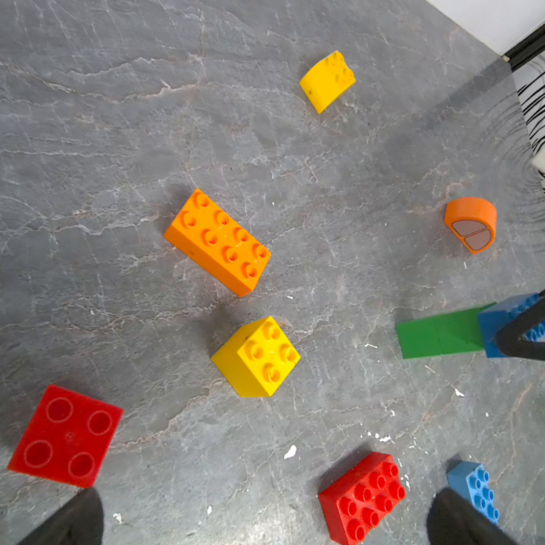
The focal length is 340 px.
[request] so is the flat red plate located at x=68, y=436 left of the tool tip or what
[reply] yes
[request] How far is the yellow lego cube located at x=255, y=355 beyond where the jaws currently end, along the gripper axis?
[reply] I'd say 9.6 cm.
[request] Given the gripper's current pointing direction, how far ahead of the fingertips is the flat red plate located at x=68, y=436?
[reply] About 3.7 cm.
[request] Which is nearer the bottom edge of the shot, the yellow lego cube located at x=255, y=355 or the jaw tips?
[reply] The jaw tips are closer to the bottom edge than the yellow lego cube located at x=255, y=355.
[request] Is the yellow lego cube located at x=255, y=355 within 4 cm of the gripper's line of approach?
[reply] yes
